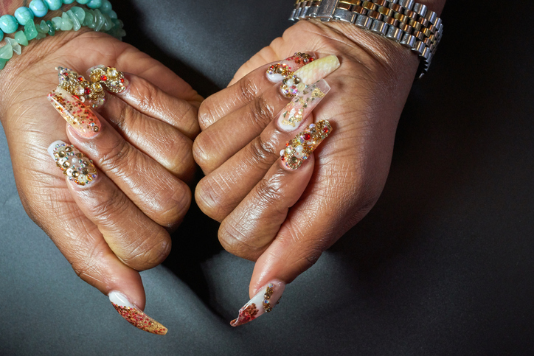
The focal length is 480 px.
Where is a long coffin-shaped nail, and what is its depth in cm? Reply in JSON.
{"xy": [135, 315], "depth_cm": 19.5}
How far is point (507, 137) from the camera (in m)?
0.243
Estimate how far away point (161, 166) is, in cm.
20.6
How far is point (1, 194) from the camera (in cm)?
26.3
